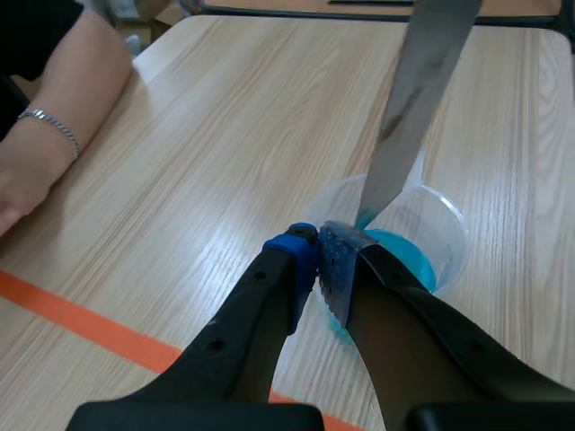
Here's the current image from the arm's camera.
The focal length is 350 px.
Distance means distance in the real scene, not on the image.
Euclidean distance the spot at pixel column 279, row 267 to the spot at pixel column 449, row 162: 11.9 inches
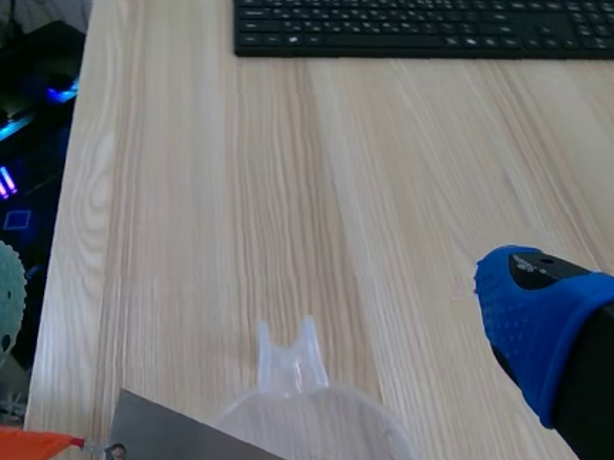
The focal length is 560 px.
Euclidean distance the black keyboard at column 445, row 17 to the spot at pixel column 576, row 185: 8.7 inches
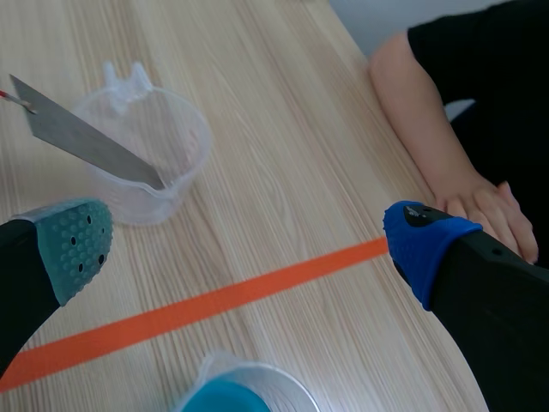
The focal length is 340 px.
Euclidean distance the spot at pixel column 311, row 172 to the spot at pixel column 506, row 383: 13.8 inches
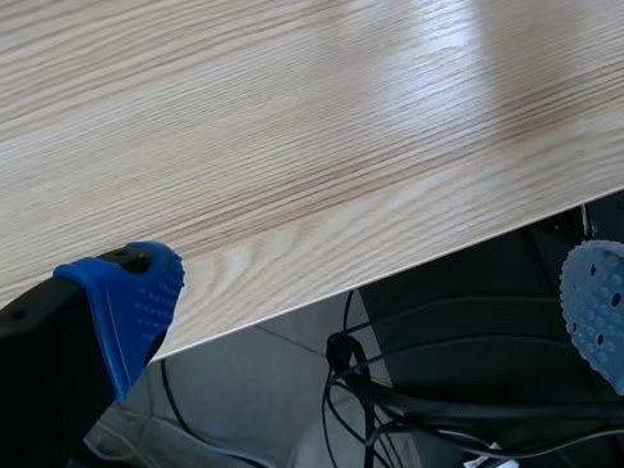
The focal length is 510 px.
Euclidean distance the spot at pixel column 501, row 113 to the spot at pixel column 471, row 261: 8.8 inches
